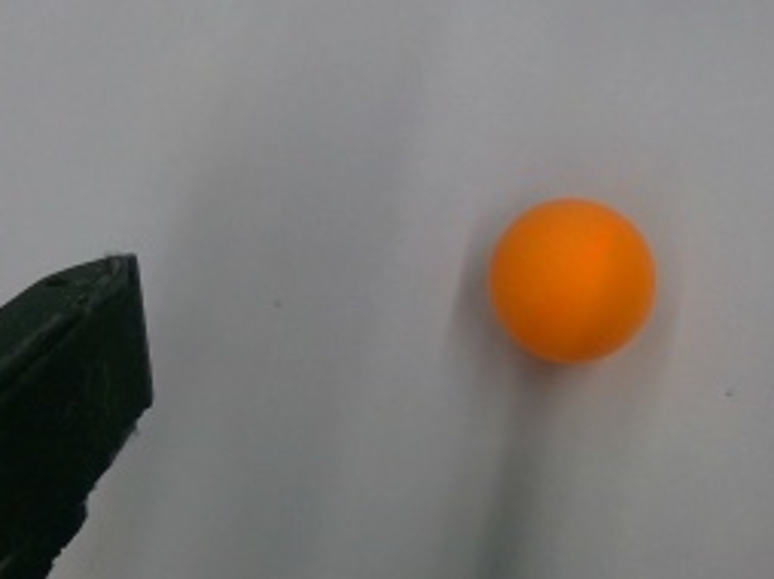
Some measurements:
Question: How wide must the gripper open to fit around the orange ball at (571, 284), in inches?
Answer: Something like 1.5 in.

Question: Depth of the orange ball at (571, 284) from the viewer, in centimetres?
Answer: 14.9 cm from the camera.

